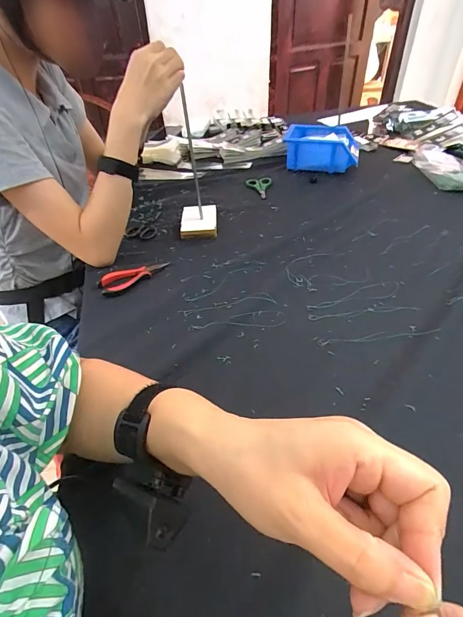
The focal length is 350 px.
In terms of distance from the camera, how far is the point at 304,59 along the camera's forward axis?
6.922ft

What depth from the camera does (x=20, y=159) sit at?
485 mm

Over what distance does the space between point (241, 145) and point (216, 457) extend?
963 mm

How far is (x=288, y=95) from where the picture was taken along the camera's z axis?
2.448 meters

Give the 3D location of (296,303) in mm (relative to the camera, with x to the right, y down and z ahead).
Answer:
(99, -8, 525)

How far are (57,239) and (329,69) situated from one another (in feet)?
7.784

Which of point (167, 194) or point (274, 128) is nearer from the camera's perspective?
point (167, 194)

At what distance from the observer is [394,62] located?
2088mm

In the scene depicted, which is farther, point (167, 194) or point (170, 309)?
point (167, 194)

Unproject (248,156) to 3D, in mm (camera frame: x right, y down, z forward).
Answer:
(47, -410, 935)

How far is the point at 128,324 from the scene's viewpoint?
1.650 ft

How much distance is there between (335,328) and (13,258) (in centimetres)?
57.7

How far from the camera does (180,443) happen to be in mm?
207

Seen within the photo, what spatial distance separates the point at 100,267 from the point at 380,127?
98.9cm

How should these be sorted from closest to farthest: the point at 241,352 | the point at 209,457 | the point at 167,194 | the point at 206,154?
the point at 209,457, the point at 241,352, the point at 167,194, the point at 206,154

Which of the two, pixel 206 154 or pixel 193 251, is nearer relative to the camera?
pixel 193 251

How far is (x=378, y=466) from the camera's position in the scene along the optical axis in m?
0.159

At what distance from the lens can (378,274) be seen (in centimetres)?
56.5

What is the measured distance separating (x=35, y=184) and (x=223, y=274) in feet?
0.998

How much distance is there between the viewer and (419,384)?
16.11 inches

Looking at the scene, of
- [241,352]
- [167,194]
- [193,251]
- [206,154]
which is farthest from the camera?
[206,154]

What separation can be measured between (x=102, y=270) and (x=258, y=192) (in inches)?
15.88

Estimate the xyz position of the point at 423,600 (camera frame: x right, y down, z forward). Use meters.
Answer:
(0.076, 0.115, 0.137)
